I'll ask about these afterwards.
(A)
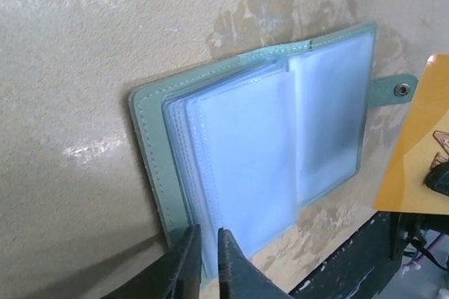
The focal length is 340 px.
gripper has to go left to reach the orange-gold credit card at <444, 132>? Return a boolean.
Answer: false
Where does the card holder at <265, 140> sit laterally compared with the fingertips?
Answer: 1.1 inches right
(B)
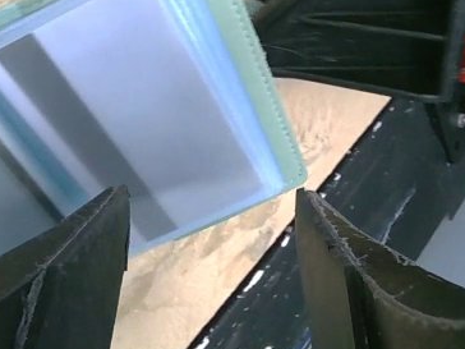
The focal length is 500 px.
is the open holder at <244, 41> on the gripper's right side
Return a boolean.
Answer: true
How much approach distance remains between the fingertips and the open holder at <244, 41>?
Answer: about 1.7 inches
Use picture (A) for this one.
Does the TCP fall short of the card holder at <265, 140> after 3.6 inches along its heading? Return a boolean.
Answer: false
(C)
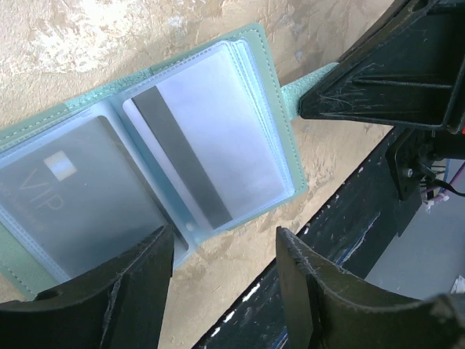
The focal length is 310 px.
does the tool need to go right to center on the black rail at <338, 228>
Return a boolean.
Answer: true
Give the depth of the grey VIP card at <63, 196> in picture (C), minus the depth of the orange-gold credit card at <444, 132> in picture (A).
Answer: -1.5 inches
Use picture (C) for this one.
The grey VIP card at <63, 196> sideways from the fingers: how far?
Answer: 2.7 inches left
